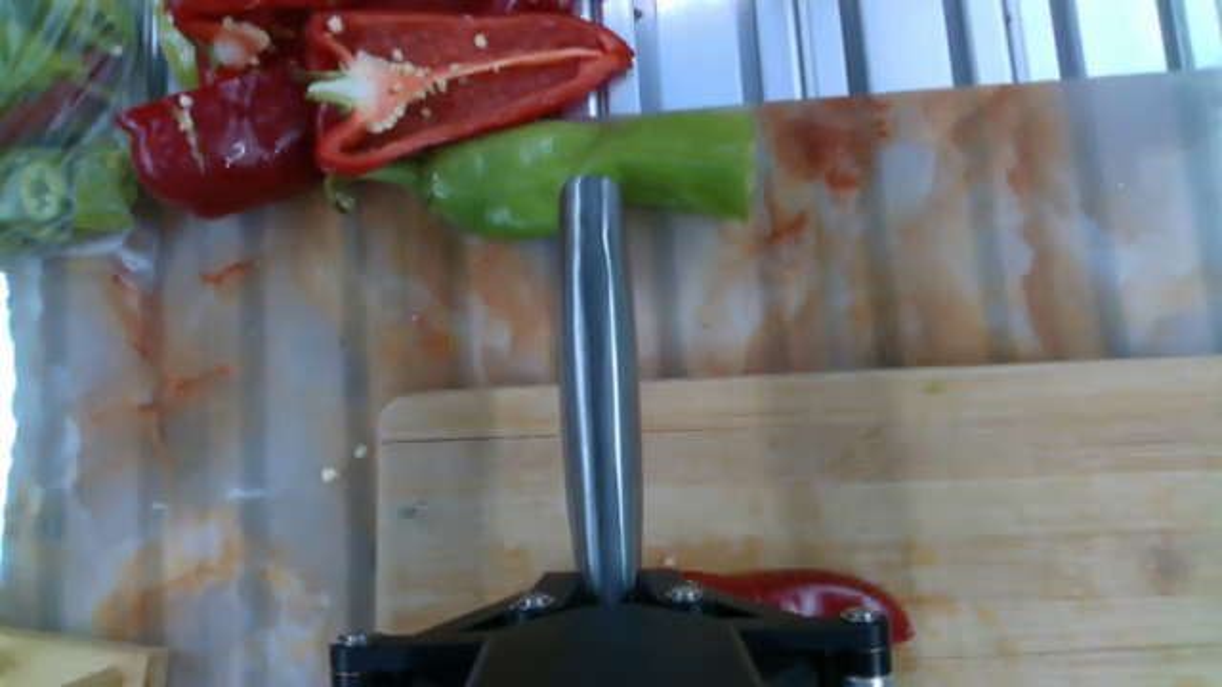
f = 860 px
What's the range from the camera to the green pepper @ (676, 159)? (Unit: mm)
305
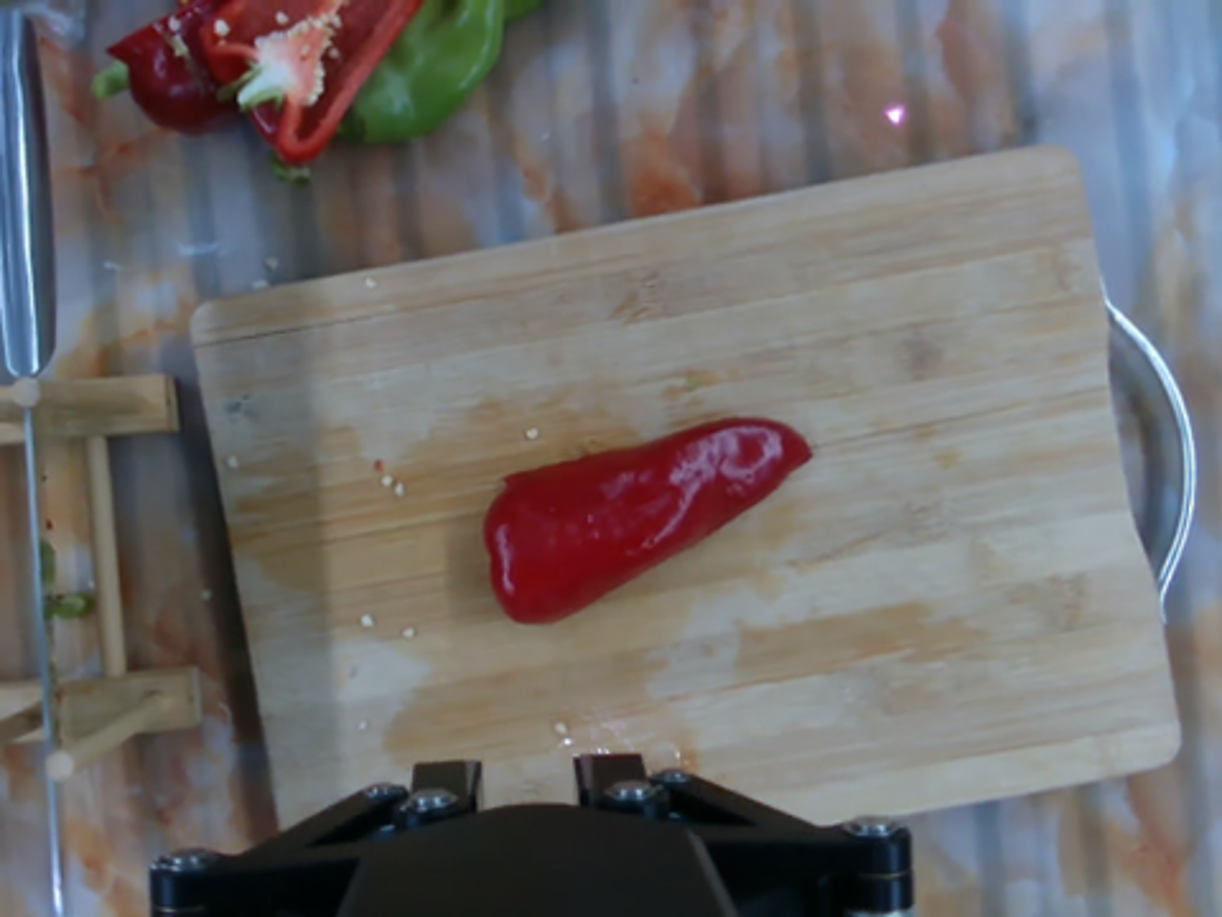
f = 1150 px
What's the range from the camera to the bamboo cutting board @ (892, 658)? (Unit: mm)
432
